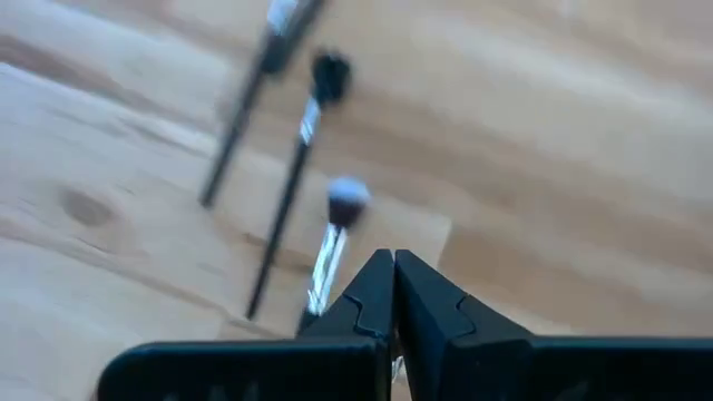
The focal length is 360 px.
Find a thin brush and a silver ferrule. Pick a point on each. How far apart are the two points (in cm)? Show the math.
Thin brush: pixel (330, 67), depth ~ 19.4 cm
Silver ferrule: pixel (335, 234), depth ~ 19.5 cm
Gap across the image ~ 8.9 cm
Depth gap = 19.5 - 19.4 = 0.1 cm
Straight-line distance = sqrt(gap across the image**2 + depth gap**2) = sqrt(8.9**2 + 0.1**2) = 8.9 cm
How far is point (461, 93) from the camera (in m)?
0.189
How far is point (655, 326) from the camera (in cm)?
18.4
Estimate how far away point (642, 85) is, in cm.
18.2
